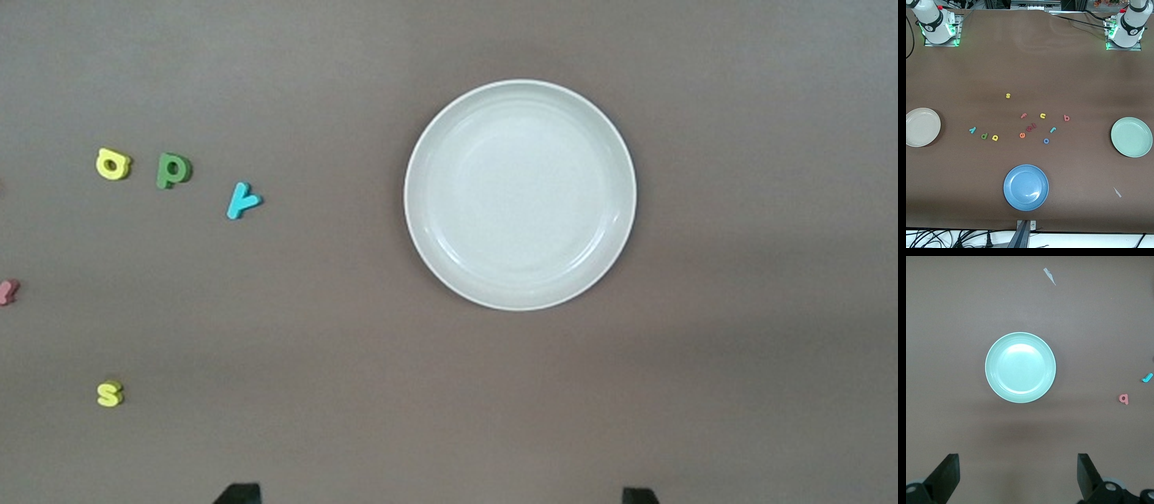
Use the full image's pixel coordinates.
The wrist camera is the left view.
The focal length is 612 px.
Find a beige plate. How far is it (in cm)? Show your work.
Pixel: (520, 194)
Edge pixels: (404, 195), (637, 195)
Size in the image = 637 - 404 = 233 px
Physical size ~ 20.0 cm
Depth = focal length * physical size / size in the image = 612 * 20.0 / 233 = 52.5 cm
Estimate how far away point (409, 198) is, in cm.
52.5
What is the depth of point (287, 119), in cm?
53.2
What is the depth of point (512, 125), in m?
0.526
